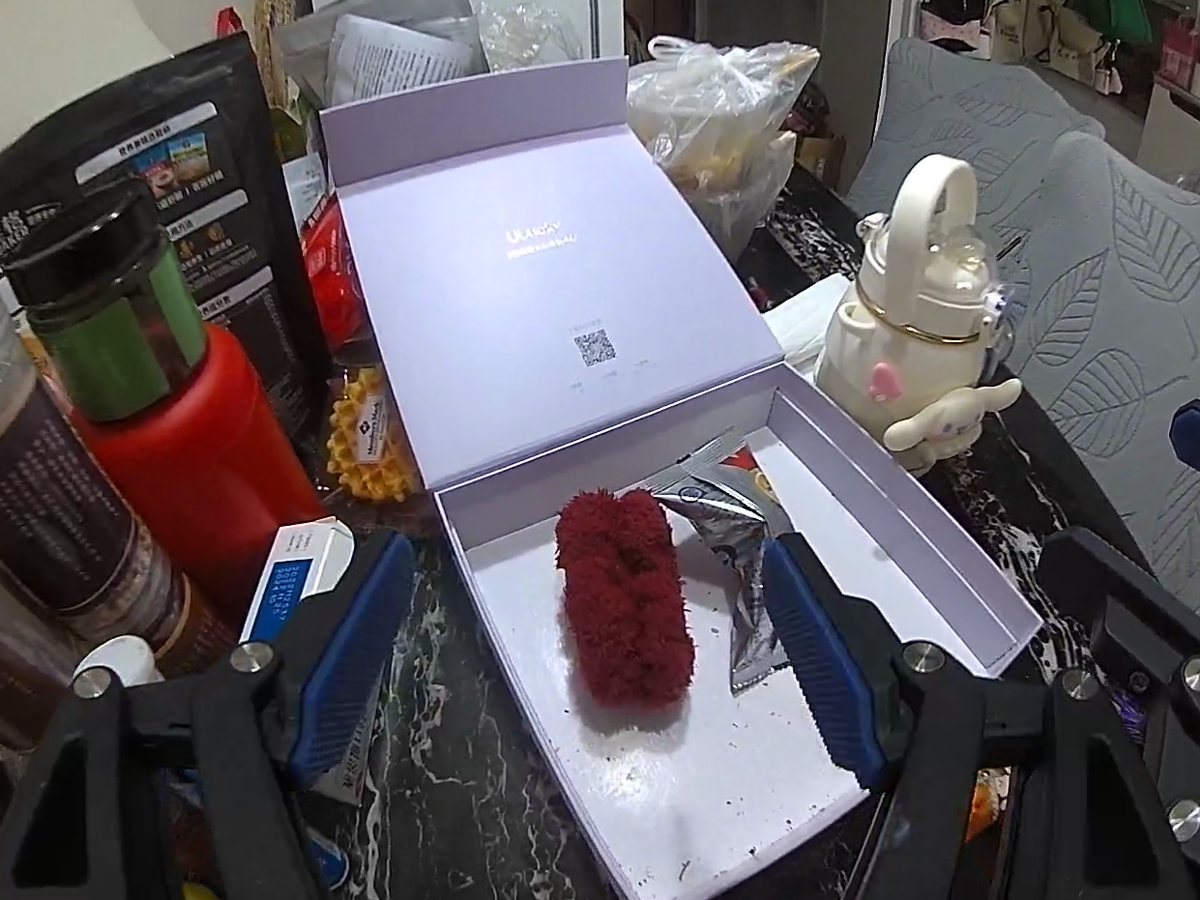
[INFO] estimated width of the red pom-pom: 1.9 inches.
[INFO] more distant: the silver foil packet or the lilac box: The lilac box.
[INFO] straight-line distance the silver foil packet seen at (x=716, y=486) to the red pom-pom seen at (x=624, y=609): 3.2 inches.
